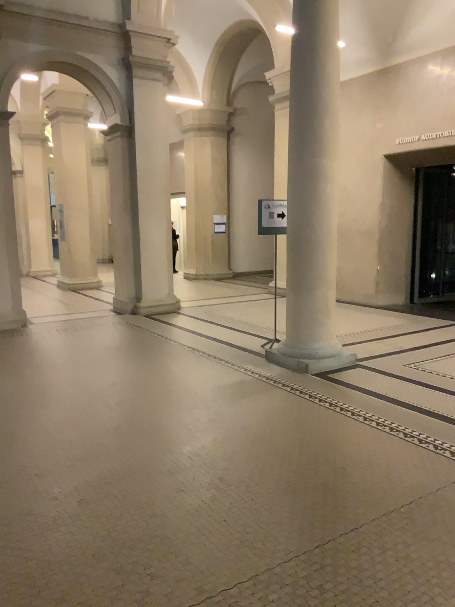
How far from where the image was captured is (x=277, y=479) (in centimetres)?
300

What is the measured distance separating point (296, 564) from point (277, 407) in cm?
191

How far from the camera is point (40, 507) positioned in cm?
273

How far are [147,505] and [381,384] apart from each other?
2.73 metres

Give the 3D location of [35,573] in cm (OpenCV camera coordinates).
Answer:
(-85, 123, 223)

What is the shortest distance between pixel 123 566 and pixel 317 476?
1270mm

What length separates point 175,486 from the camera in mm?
2928

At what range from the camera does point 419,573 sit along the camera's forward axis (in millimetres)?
2207

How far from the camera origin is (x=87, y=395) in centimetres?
440

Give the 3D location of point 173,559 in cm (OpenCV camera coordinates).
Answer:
(-24, 120, 231)

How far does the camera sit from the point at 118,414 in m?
4.00

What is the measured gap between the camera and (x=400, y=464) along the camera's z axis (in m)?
3.16

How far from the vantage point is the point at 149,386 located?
466 cm

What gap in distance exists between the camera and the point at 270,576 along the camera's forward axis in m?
2.19

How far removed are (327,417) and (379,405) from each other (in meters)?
0.54

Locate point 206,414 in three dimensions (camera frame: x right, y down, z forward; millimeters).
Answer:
(-162, 940, 4012)
